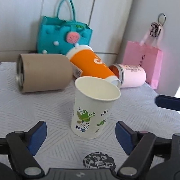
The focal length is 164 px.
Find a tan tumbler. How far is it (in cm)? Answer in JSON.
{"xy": [45, 73], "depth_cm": 29.3}
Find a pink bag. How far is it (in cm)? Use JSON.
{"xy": [143, 60], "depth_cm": 100.6}
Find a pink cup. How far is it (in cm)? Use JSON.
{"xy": [132, 74], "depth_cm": 40.3}
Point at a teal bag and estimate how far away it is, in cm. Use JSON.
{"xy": [63, 35], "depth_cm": 83.5}
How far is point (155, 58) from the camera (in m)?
0.896
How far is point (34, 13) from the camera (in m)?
0.889
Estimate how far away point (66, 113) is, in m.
0.292
